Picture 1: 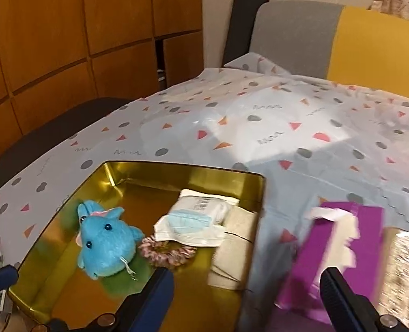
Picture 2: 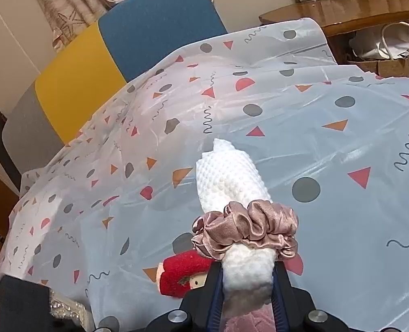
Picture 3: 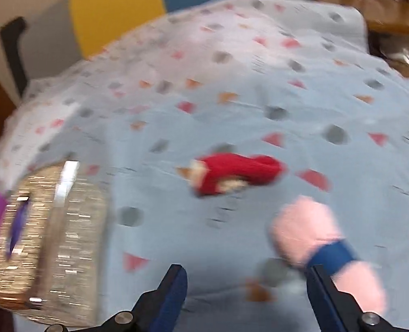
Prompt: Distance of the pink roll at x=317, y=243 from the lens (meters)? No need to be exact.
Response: About 0.18 meters

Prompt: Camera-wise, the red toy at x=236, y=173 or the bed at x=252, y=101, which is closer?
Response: The red toy

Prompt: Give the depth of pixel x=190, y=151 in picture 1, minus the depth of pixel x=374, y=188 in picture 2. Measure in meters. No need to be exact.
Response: 0.28 meters

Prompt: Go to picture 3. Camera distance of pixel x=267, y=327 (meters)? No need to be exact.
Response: About 0.18 meters

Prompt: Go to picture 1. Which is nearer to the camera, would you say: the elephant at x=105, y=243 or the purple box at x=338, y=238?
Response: The purple box

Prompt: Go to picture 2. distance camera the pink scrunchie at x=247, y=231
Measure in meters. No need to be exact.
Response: About 0.11 meters

